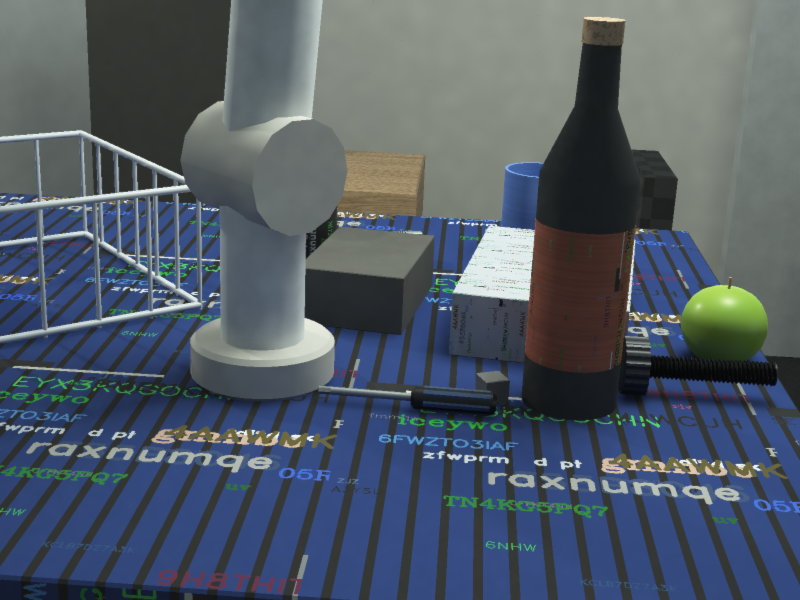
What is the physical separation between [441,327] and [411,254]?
0.263 ft

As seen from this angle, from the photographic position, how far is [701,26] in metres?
3.776

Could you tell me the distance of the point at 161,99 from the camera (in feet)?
8.986

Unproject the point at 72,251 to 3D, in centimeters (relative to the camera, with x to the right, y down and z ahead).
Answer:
(-35.6, -5.3, 128.6)

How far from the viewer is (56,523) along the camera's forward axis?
740mm

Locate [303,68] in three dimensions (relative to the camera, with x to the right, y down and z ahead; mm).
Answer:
(-72, -172, 882)

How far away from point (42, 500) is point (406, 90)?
145.90 inches

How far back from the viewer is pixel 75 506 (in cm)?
76.1

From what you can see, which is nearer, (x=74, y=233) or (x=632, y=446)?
(x=632, y=446)

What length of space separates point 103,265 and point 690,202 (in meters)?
3.003

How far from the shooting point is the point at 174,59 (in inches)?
106.59

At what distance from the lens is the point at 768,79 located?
3.134 metres

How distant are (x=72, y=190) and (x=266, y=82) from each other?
123.85 inches

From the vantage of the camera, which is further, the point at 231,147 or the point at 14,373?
the point at 14,373

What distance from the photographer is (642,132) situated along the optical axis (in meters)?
3.962

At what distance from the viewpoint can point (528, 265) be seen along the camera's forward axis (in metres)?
1.106

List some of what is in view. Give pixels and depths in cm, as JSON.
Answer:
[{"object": "box", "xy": [368, 279], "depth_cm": 107.1}, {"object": "block", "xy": [494, 384], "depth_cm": 93.6}]
